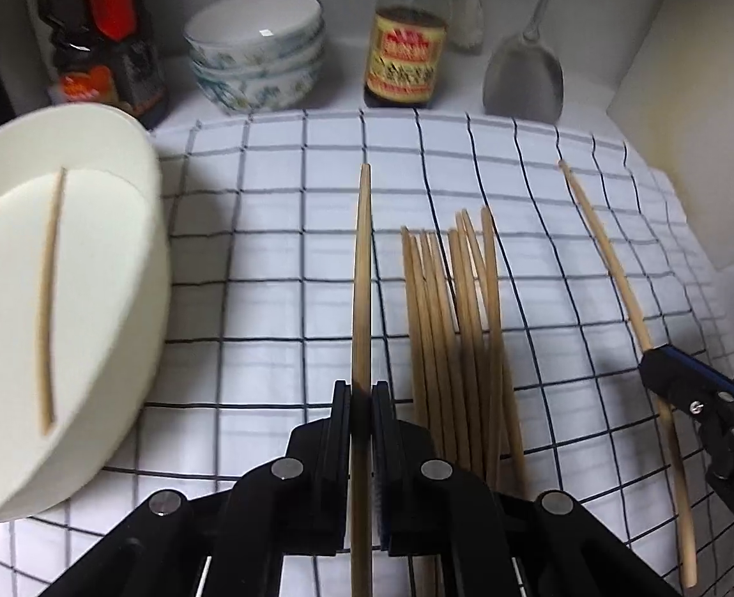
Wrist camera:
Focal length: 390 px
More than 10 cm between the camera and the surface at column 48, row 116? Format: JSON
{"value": true}
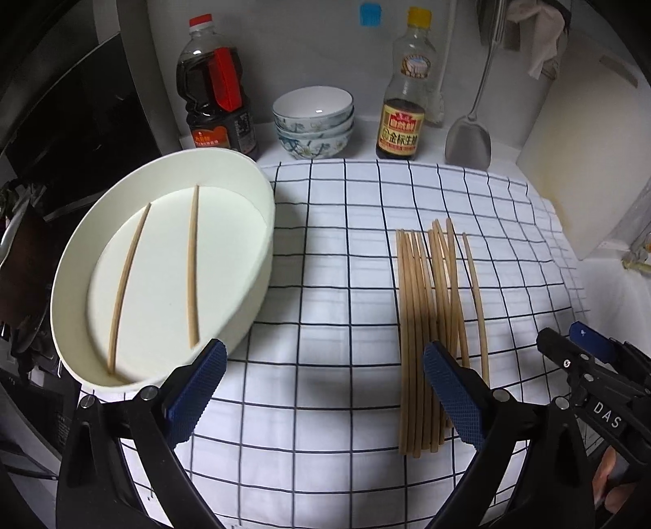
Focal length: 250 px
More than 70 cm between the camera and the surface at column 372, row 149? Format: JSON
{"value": false}
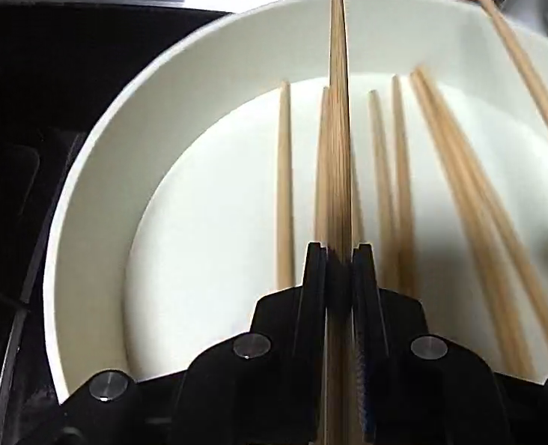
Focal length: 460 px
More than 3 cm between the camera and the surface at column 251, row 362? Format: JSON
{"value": true}
